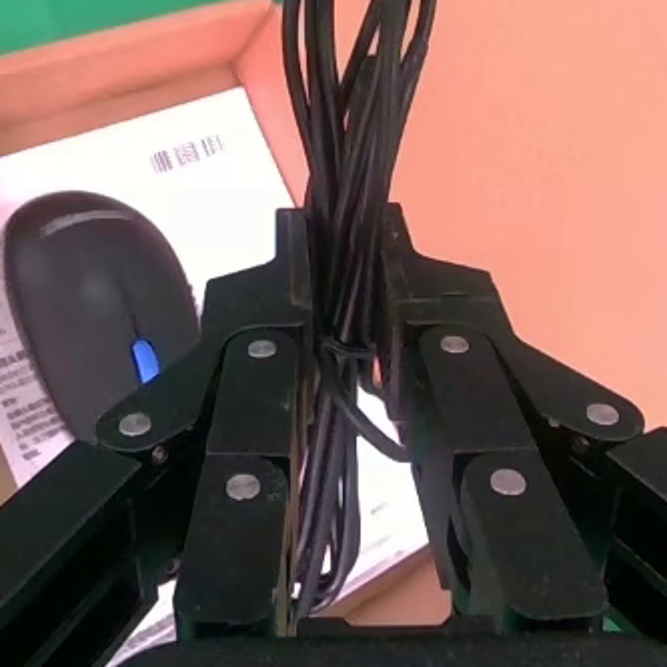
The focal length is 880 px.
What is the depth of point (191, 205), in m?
0.367
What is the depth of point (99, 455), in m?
0.095
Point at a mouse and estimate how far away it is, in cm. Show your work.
Position in the image: (95, 277)
Endpoints: (22, 341), (176, 260)
Apparent size = √((176 - 22)² + (341 - 260)²) = 174 px
Real size ≈ 6.4 cm
Distance = focal length × real size / apparent size = 880 × 6.4 / 174 = 32.4 cm
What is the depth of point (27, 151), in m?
0.345
